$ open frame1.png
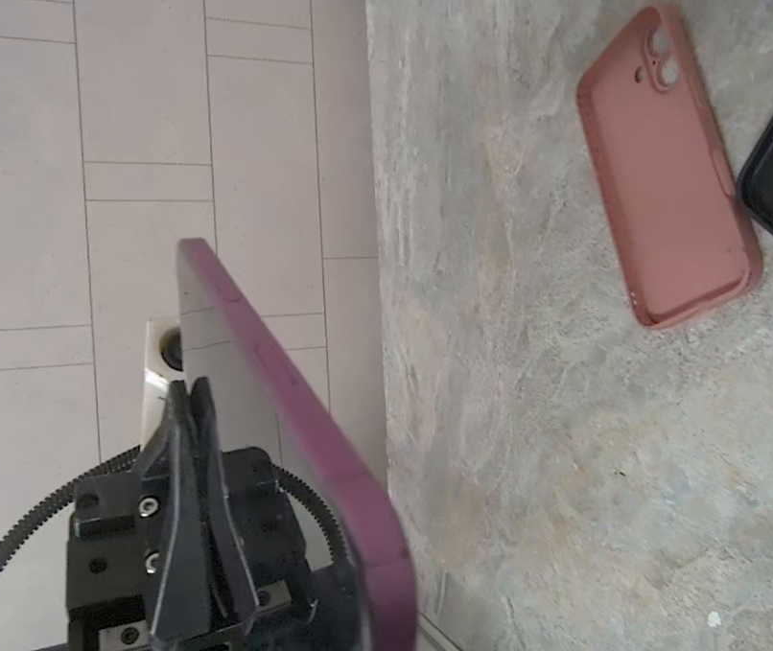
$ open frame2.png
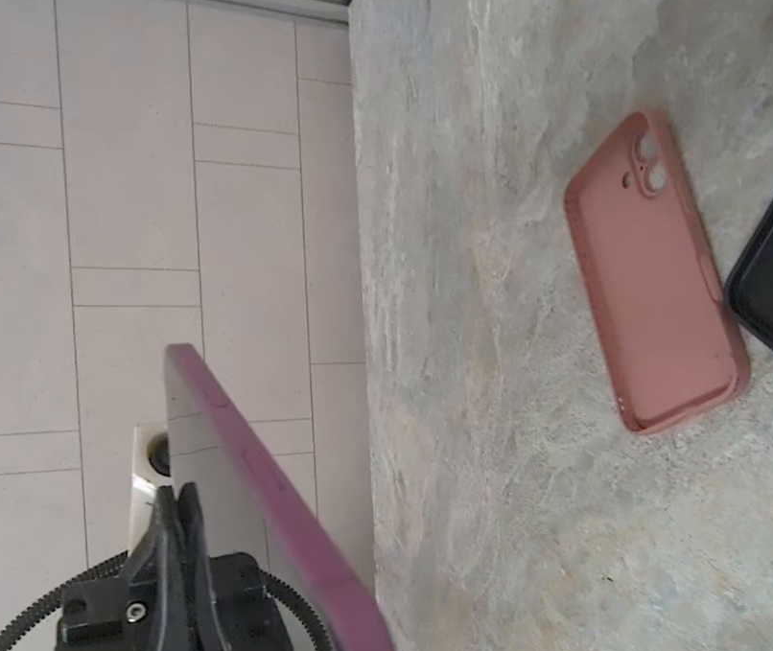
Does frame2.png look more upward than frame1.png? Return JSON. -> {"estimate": "yes"}
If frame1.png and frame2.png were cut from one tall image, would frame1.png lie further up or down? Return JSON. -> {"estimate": "down"}
